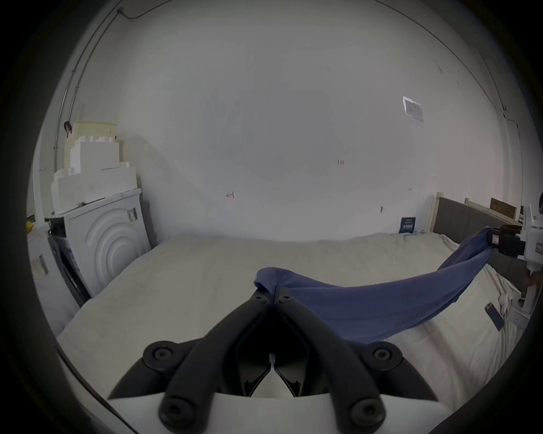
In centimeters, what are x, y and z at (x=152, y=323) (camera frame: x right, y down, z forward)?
(-34.8, 31.1, 31.5)

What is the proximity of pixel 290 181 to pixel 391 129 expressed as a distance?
806 mm

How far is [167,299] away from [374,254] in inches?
36.72

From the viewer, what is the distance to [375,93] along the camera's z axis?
2.296 feet

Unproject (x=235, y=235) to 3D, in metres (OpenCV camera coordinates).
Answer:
(-0.229, 0.112, 0.985)

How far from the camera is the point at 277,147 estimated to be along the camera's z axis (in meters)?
0.84

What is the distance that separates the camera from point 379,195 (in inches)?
35.72

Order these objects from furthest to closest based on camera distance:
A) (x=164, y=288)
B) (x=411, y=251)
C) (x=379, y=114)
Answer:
(x=379, y=114)
(x=411, y=251)
(x=164, y=288)

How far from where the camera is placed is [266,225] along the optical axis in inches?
37.98

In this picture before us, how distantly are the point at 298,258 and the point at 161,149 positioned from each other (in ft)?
3.49

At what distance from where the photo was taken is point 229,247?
32.74 inches

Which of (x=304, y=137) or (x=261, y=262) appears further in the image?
(x=304, y=137)

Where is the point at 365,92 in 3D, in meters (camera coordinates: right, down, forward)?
(0.599, -0.802, 0.706)

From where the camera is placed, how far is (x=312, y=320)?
68 millimetres

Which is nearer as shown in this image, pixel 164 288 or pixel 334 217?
pixel 164 288

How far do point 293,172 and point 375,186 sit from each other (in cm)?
54.9

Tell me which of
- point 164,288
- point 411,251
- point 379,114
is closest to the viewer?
point 164,288

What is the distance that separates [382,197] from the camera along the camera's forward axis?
2.987ft

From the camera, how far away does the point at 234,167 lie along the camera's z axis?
87.0cm

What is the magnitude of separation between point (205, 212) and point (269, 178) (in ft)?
1.46

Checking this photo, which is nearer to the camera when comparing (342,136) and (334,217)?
(342,136)

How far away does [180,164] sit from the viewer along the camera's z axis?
860 millimetres

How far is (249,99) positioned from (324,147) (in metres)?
0.51
